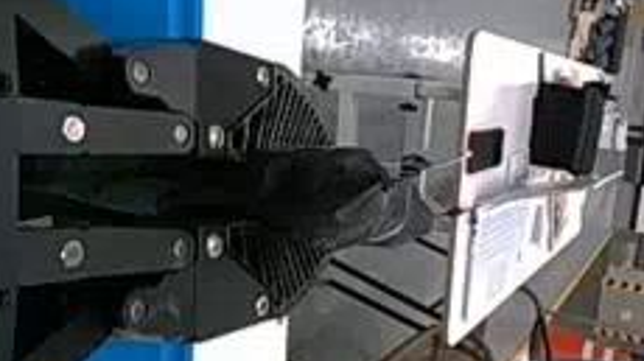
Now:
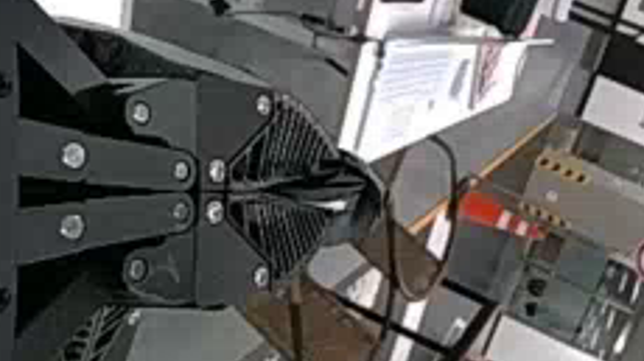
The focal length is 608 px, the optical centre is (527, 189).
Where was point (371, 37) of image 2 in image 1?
[463, 208]
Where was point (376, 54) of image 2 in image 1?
[470, 222]
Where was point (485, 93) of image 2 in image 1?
[560, 232]
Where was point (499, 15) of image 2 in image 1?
[567, 158]
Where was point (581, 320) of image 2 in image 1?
out of view
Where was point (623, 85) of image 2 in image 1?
out of view
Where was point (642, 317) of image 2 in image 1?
out of view
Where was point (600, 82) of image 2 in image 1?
out of view
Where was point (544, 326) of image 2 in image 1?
out of view
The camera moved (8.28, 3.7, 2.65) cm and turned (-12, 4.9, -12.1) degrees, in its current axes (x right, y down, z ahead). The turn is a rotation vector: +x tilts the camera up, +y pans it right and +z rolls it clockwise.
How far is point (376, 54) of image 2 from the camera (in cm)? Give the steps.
Same point in image 1: (470, 222)
Lens distortion: small
Without the rotation = (470, 222) rotated by (12, -4.9, 12.1) degrees = (424, 76)
Disparity in x = 424 − 376 = 48 px
Pixels from centre = 424 − 527 = -103 px
Depth = (focal length × move right − pixels from centre × move ahead) / disparity = (608 × 8.28 − (-103) × 2.65) / 48 = (5034.24 − (-272.95)) / 48 = 5307.19 / 48 = 110.6 cm
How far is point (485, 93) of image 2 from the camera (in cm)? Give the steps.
Same point in image 1: (560, 232)
Lens distortion: small
Without the rotation = (560, 232) rotated by (12, -4.9, 12.1) degrees = (512, 105)
Disparity in x = 512 − 485 = 27 px
Pixels from centre = 512 − 527 = -15 px
Depth = (focal length × move right − pixels from centre × move ahead) / disparity = (608 × 8.28 − (-15) × 2.65) / 27 = (5034.24 − (-39.75)) / 27 = 5073.99 / 27 = 187.9 cm
